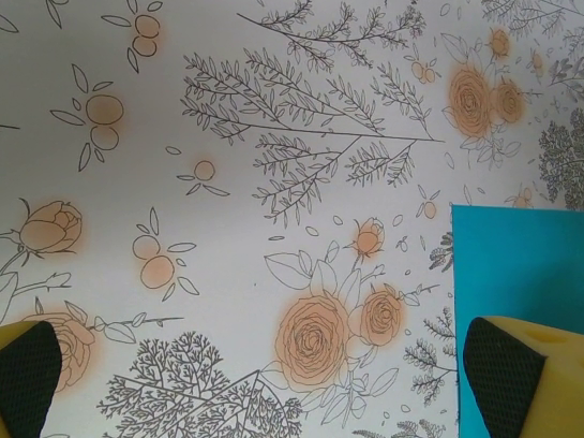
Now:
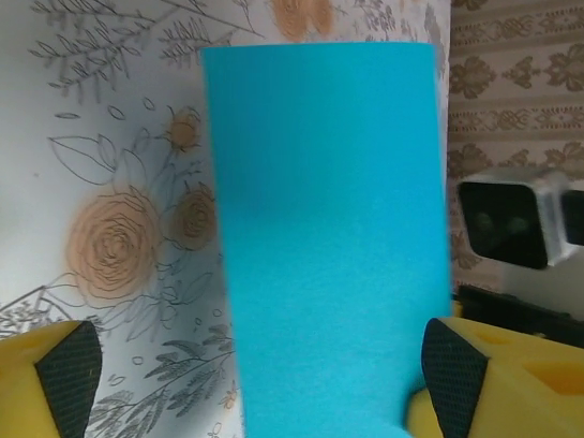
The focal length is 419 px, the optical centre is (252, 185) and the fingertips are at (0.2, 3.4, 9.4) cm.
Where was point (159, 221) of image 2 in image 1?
[348, 319]
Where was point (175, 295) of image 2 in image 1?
[363, 387]
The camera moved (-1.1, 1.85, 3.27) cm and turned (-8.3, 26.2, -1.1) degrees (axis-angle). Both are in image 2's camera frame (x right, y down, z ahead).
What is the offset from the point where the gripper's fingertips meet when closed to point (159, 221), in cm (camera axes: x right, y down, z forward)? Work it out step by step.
Same point in image 1: (348, 319)
Lens distortion: small
Without the rotation = (348, 319) rotated by (8.3, -26.2, 1.1) degrees = (151, 254)
Disparity in y = 254 − 221 = 33 px
Pixels from centre = 254 − 185 = 69 px
Depth = (focal length × move down − pixels from centre × move ahead) / disparity = (419 × 1.85 − 69 × 3.27) / 33 = (775.15 − 225.63) / 33 = 549.52 / 33 = 16.7 cm
Right of the camera = (x − centre x) × depth / focal length = (159 − 252) × 16.7 / 419 = -3.7 cm
Down from the camera = (y − centre y) × depth / focal length = (221 − 185) × 16.7 / 419 = 1.4 cm
From the fingertips = (right, down, depth) − fingertips = (-3.7, 1.4, 16.7) − (0.2, 3.4, 9.4) = (-3.9, -2.0, 7.3) cm
Would the fingertips close on that exact spot? no
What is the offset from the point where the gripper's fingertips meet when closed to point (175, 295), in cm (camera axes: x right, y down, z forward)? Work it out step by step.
Same point in image 1: (363, 387)
Lens distortion: small
Without the rotation = (363, 387) rotated by (8.3, -26.2, 1.1) degrees = (164, 314)
Disparity in y = 314 − 295 = 19 px
Pixels from centre = 314 − 185 = 129 px
Depth = (focal length × move down − pixels from centre × move ahead) / disparity = (419 × 1.85 − 129 × 3.27) / 19 = (775.15 − 421.83) / 19 = 353.32 / 19 = 18.6 cm
Right of the camera = (x − centre x) × depth / focal length = (175 − 252) × 18.6 / 419 = -3.4 cm
Down from the camera = (y − centre y) × depth / focal length = (295 − 185) × 18.6 / 419 = 4.9 cm
From the fingertips = (right, down, depth) − fingertips = (-3.4, 4.9, 18.6) − (0.2, 3.4, 9.4) = (-3.6, 1.5, 9.2) cm
Would the fingertips close on that exact spot? no
